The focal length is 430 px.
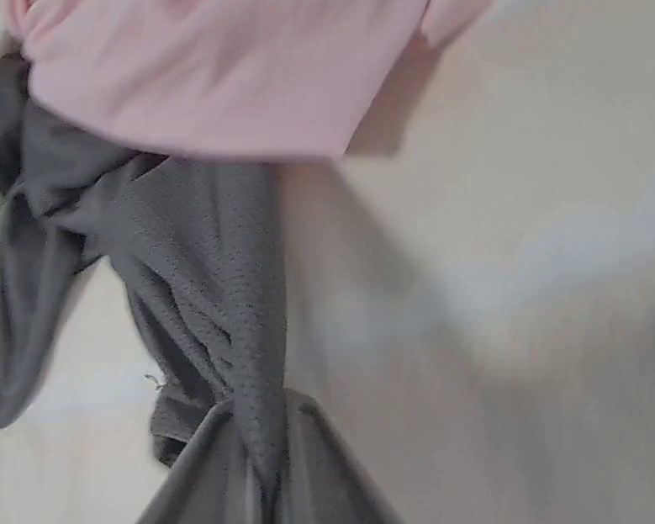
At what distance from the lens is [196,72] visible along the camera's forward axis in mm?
113

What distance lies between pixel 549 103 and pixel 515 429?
7.8 centimetres

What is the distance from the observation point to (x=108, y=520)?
0.480 feet

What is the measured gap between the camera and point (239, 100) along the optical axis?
115mm

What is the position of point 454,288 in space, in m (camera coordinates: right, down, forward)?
(0.031, 0.007, 0.107)

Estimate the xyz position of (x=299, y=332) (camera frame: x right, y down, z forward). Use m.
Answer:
(-0.008, 0.020, 0.126)

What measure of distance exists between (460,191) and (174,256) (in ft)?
0.261

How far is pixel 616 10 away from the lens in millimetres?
96

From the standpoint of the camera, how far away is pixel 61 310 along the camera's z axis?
196mm

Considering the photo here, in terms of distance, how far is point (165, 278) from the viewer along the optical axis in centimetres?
12.0

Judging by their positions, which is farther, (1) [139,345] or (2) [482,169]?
(1) [139,345]

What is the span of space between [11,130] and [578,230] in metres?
0.247

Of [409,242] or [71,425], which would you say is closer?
[409,242]

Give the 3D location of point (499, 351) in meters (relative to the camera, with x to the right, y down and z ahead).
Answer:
(0.039, 0.021, 0.099)

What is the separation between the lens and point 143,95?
116mm

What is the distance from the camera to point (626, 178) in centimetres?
9.1

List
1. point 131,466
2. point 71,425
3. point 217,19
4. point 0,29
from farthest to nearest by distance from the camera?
point 0,29 → point 71,425 → point 131,466 → point 217,19

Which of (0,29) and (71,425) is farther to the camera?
(0,29)

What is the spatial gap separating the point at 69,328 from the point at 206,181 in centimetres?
12.2

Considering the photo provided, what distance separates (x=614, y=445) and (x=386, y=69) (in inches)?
4.11

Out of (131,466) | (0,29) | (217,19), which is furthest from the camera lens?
(0,29)

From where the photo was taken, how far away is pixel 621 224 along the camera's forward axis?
9.0 cm

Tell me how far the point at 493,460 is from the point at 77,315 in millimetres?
180
